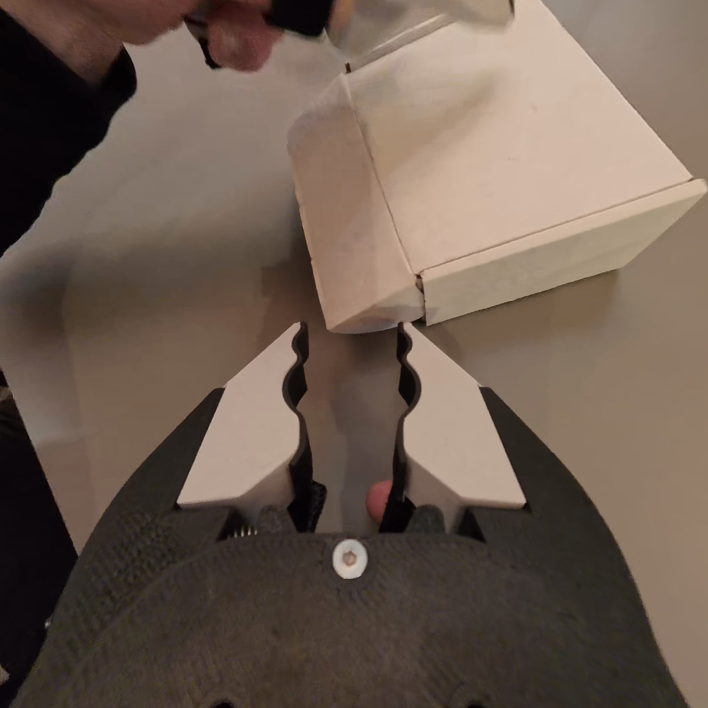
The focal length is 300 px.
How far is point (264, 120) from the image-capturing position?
26.2cm

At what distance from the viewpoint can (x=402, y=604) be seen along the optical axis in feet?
0.146

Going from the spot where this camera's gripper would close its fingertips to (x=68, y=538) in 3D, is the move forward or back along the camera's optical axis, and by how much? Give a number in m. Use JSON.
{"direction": "forward", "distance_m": 0.047}

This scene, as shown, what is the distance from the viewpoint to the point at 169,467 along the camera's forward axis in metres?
0.068

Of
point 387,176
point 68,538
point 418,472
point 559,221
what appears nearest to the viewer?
point 418,472

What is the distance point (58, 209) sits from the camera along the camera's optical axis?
304mm

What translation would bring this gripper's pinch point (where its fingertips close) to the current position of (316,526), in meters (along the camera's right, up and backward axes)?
(-0.020, -0.106, -0.005)

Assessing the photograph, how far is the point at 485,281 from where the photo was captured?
0.133 m

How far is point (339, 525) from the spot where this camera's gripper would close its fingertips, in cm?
10.5

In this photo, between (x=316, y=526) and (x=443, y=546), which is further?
(x=316, y=526)

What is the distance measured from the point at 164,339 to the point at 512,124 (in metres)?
0.247

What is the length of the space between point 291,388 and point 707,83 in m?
0.290

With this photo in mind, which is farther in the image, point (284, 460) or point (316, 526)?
point (316, 526)

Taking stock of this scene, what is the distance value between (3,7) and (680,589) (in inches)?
14.15

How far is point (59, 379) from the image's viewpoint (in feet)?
0.772

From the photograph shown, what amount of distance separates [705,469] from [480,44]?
0.729 ft

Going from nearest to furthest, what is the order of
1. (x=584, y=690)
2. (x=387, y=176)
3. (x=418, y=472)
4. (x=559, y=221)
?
(x=584, y=690)
(x=418, y=472)
(x=559, y=221)
(x=387, y=176)

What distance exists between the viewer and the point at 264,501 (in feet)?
0.214

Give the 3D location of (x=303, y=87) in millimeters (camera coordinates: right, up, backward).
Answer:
(-45, 235, -262)

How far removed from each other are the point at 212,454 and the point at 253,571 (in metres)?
0.031

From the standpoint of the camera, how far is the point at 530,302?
0.162 m

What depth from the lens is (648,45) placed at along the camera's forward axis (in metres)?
0.188

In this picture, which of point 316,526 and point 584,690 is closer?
point 584,690

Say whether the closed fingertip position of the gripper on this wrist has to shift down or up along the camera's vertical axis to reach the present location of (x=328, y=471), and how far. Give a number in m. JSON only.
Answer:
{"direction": "down", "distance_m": 0.080}

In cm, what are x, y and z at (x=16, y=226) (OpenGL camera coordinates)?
(-21.8, 8.2, -19.2)

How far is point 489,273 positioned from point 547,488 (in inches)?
3.58

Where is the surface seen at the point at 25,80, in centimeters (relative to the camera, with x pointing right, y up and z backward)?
(-15.5, 12.9, -14.0)
